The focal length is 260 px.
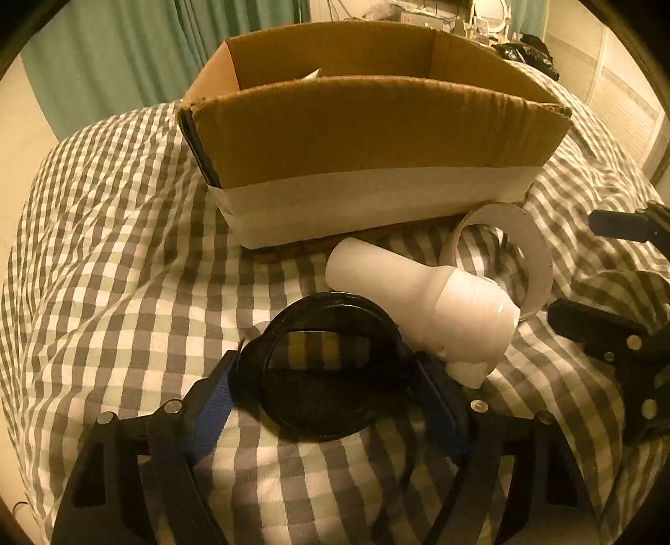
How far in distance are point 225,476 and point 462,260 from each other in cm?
17.9

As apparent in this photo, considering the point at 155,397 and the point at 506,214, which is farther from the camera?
the point at 506,214

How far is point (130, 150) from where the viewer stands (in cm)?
22.4

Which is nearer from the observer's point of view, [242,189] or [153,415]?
[153,415]

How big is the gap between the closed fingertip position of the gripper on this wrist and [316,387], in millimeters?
29

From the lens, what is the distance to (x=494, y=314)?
0.084 m

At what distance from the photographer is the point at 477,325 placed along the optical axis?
3.39 inches

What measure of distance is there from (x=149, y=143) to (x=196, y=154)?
10.57 inches

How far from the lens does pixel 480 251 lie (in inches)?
6.30

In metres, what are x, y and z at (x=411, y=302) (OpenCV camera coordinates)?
(0.036, 0.006, 0.104)

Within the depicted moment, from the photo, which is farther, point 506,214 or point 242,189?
point 506,214

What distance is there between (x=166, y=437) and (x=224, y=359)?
47 mm

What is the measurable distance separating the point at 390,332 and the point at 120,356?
12.2cm

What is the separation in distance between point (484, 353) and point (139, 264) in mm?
199

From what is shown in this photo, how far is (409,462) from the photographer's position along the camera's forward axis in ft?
0.297

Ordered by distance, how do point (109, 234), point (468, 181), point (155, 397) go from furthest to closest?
point (109, 234)
point (468, 181)
point (155, 397)

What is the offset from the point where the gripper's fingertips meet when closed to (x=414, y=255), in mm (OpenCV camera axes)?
(58, -55, 28)

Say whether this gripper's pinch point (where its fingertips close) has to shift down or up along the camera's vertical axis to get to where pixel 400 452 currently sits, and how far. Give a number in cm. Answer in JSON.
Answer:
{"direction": "down", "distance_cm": 3.8}

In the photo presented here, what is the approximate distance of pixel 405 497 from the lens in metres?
0.077

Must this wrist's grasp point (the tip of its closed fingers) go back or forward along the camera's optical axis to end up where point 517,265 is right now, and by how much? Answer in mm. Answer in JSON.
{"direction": "forward", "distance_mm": 21}

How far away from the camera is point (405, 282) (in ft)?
0.357

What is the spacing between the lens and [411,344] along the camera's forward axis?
10.4 centimetres

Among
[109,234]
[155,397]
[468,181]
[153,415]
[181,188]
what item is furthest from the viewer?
[181,188]

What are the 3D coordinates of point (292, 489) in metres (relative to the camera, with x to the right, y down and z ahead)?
(-0.013, 0.076, 0.075)

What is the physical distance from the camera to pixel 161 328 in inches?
4.19

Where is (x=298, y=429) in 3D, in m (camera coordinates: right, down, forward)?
(-0.011, 0.057, 0.093)

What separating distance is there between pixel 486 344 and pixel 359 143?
9.2 cm
